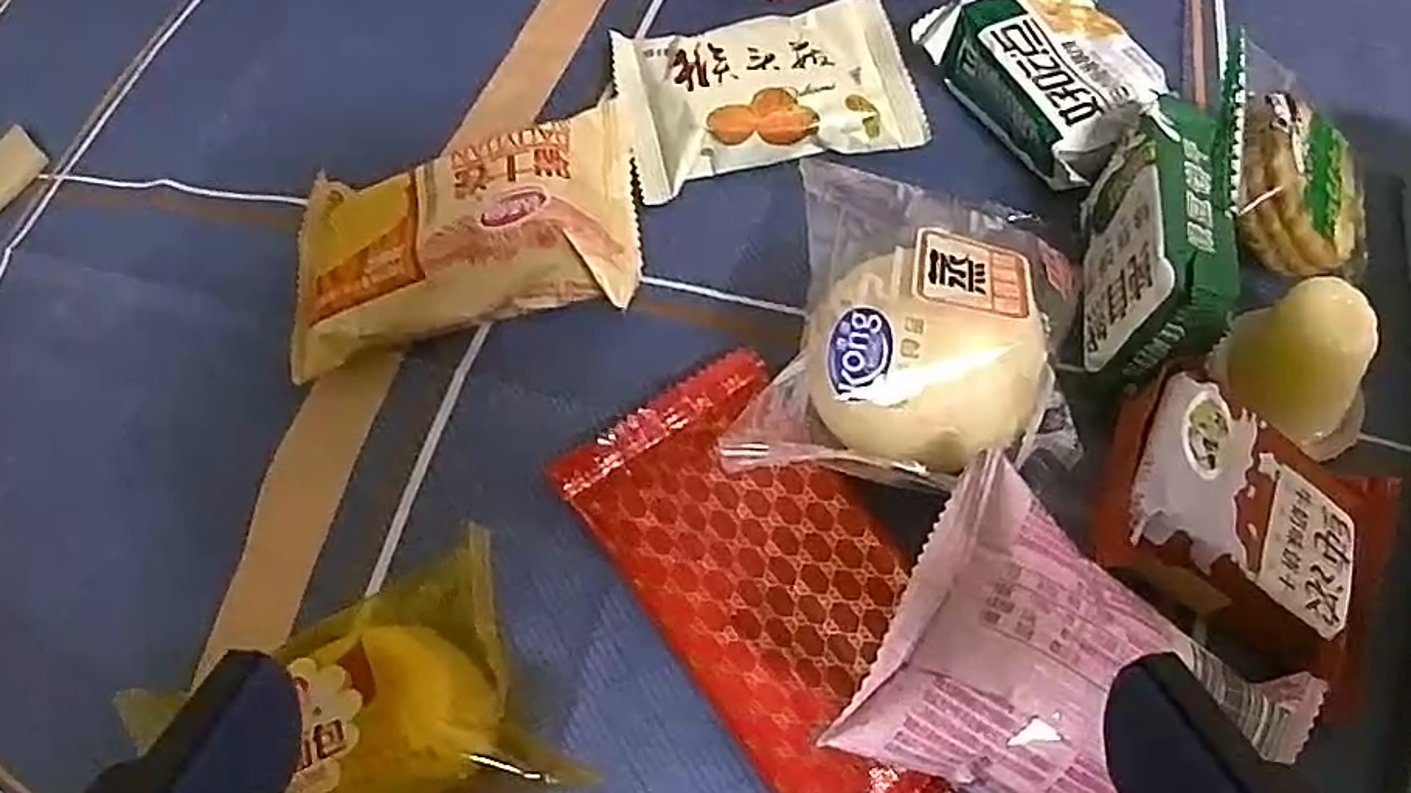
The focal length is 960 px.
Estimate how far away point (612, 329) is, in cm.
25.9
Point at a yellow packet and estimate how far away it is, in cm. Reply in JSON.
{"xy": [410, 733], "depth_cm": 17.8}
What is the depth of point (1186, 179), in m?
0.21
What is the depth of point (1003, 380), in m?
0.19
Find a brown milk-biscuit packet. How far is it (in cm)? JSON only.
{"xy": [523, 222], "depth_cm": 23.5}
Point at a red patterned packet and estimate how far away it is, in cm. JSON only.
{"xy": [773, 585], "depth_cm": 21.3}
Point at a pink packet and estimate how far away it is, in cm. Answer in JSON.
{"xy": [997, 663], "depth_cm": 15.5}
